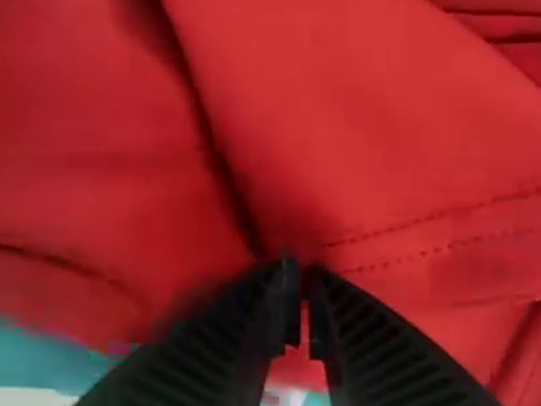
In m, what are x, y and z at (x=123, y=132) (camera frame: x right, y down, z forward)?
(-0.034, -0.017, 0.147)

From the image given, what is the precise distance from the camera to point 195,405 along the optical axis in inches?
3.62

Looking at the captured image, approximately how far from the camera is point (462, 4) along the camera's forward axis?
160 mm

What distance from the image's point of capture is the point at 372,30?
148mm

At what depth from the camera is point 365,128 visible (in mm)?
148

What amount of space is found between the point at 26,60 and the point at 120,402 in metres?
0.09

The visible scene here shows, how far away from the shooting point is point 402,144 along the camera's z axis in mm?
150

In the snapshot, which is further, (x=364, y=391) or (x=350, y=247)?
(x=350, y=247)

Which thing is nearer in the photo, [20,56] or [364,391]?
[364,391]

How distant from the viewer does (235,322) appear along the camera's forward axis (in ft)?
0.37

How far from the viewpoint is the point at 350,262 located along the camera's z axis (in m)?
0.15

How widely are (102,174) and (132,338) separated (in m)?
0.04

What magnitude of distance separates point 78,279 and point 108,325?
12mm

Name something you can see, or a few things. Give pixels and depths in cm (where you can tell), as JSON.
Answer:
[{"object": "red shirt", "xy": [429, 114], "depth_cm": 15.0}, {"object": "teal shirt", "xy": [8, 354]}]

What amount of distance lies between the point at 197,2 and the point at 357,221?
0.209 ft

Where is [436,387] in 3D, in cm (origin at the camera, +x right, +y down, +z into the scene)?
(2.5, 2.9, 9.1)

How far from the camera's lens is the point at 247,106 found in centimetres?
14.3
